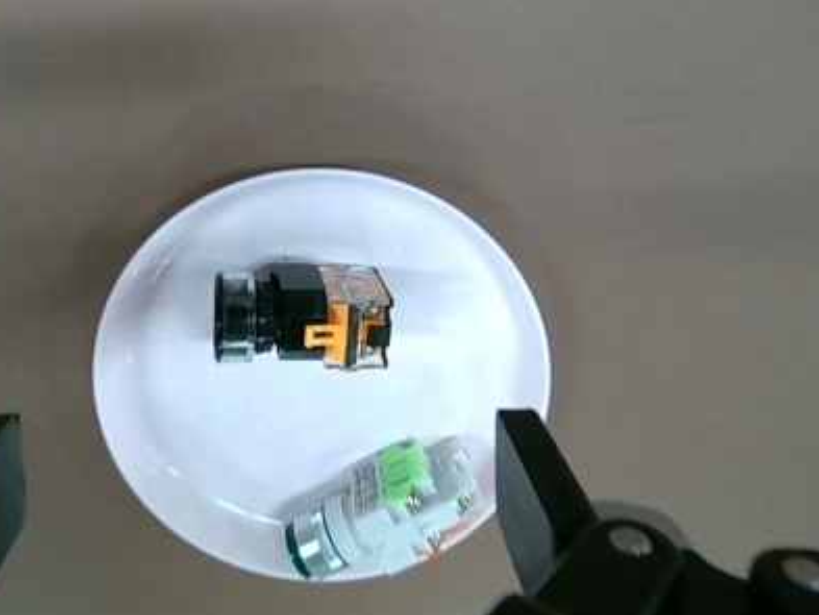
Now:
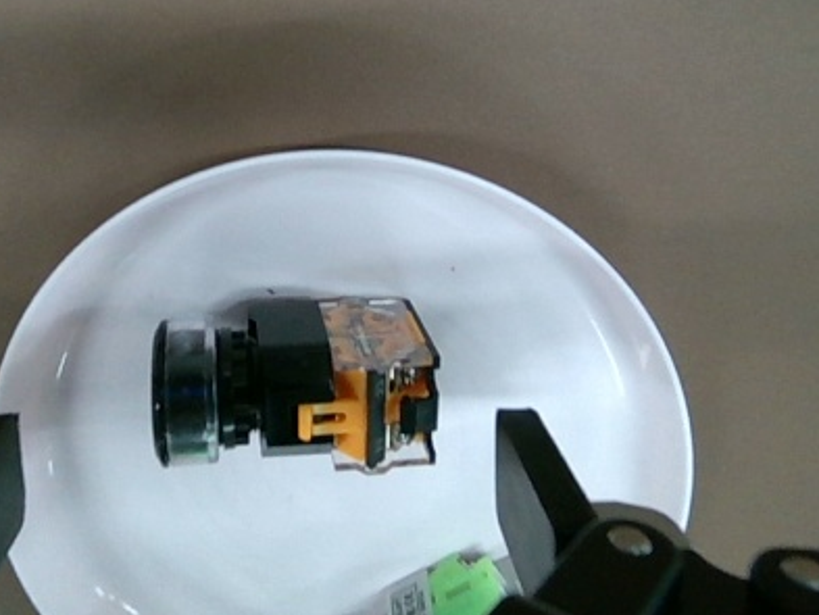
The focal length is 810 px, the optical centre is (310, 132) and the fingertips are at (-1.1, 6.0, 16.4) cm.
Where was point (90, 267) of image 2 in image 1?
[171, 237]
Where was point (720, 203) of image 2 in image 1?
[576, 216]
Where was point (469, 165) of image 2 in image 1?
[420, 183]
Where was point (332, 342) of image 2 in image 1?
[326, 289]
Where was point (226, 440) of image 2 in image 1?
[258, 347]
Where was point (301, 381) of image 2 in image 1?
[307, 311]
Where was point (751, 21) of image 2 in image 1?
[598, 102]
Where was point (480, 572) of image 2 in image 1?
[412, 451]
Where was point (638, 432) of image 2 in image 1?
[520, 363]
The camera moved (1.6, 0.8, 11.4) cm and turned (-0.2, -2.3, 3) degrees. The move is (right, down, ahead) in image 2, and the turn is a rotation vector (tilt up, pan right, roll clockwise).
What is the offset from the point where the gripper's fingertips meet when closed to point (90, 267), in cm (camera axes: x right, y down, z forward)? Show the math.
Match in image 1: (171, 237)
Lens distortion: small
With the camera's turn undone = (171, 237) rotated by (0.2, 2.3, -3) degrees = (210, 240)
Shift in x = 210 - 90 = 120 px
Pixels from centre = 210 - 310 = -100 px
Depth = (focal length · move right - pixels from centre · move ahead) / shift = (810 · 1.6 - (-100) · 11.4) / 120 = (1296 - (-1140)) / 120 = 2436 / 120 = 20.3 cm
Right of the camera = (x - centre x) · depth / focal length = (90 - 310) · 20.3 / 810 = -5.5 cm
Down from the camera = (y - centre y) · depth / focal length = (267 - 132) · 20.3 / 810 = 3.4 cm
From the fingertips = (right, down, depth) - fingertips = (-5.5, 3.4, 20.3) - (-1.1, 6.0, 16.4) = (-4.4, -2.6, 3.9) cm
Would the fingertips close on that exact spot? no
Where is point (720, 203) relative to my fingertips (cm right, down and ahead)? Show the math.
Match in image 1: (576, 216)
Lens distortion: small
With the camera's turn undone = (576, 216) rotated by (0.2, 2.3, -3) degrees = (616, 199)
Shift in x = 616 - 720 = -104 px
Pixels from centre = 616 - 310 = 306 px
Depth = (focal length · move right - pixels from centre · move ahead) / shift = (810 · 1.6 - 306 · 11.4) / (-104) = (1296 - 3488.4) / (-104) = -2192.4 / (-104) = 21.1 cm
Right of the camera = (x - centre x) · depth / focal length = (720 - 310) · 21.1 / 810 = 10.7 cm
Down from the camera = (y - centre y) · depth / focal length = (203 - 132) · 21.1 / 810 = 1.8 cm
From the fingertips = (right, down, depth) - fingertips = (10.7, 1.8, 21.1) - (-1.1, 6.0, 16.4) = (11.8, -4.2, 4.7) cm
Would the fingertips close on that exact spot? no
